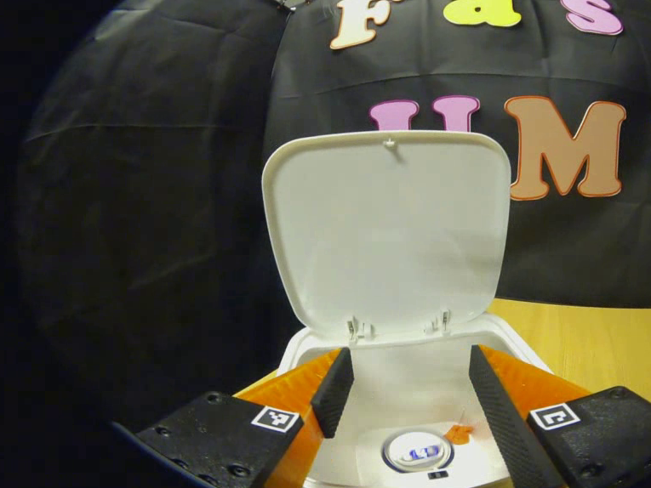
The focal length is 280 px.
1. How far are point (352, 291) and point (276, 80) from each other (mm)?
936 millimetres
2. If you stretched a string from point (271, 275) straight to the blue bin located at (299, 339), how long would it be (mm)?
I can't tell, because I don't see any blue bin.
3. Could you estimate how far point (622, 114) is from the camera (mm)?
256 millimetres
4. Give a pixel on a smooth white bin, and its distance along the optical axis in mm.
(515, 344), 173 millimetres
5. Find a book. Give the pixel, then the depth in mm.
I don't see the book anywhere in the frame.
